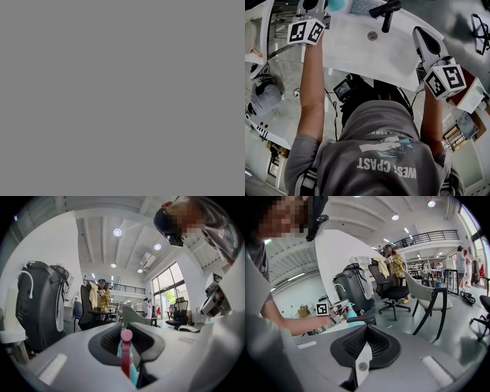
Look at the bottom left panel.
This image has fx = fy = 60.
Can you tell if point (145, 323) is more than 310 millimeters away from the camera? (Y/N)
Y
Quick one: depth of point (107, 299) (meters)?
~1.350 meters
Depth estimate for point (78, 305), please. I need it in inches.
~50.1 inches
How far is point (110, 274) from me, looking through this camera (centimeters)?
~643.7 centimeters
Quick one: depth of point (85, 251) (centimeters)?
~438.9 centimeters
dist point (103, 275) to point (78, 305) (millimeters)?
~6648 millimeters
